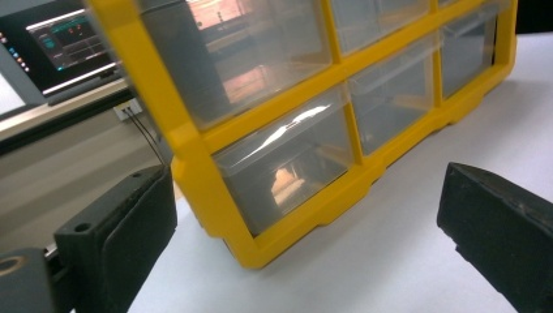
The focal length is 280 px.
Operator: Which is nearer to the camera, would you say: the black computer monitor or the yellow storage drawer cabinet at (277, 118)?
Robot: The yellow storage drawer cabinet is closest.
